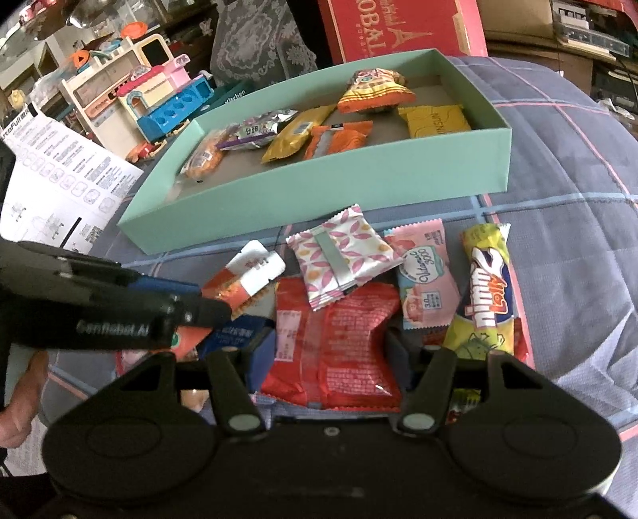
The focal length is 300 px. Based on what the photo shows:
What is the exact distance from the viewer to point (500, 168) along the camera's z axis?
0.611 feet

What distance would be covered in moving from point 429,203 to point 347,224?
69 millimetres

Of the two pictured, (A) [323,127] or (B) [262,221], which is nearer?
(B) [262,221]

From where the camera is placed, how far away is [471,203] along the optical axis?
0.207 meters

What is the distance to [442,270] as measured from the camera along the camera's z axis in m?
0.170

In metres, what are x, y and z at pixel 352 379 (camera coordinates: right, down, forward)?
(0.010, 0.053, 0.127)

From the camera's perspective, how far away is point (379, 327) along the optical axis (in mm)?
145

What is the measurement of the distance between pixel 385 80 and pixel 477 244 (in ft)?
0.733

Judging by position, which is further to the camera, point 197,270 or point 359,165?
point 197,270

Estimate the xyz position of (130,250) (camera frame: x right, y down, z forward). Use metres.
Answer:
(-0.270, -0.018, 0.333)

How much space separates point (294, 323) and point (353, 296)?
0.037 metres

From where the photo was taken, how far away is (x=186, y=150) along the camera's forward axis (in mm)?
388

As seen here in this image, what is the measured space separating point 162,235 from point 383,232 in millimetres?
225

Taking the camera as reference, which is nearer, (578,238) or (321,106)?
(578,238)

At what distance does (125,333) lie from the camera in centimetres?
9.4

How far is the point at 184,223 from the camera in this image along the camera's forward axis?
10.18 inches

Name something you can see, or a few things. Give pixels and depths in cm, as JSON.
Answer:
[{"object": "red packet", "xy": [339, 343], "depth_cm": 14.1}, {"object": "checked cloth", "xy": [558, 159], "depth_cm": 20.0}, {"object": "green tray", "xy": [319, 191], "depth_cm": 22.2}]

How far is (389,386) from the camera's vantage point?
12.3 centimetres
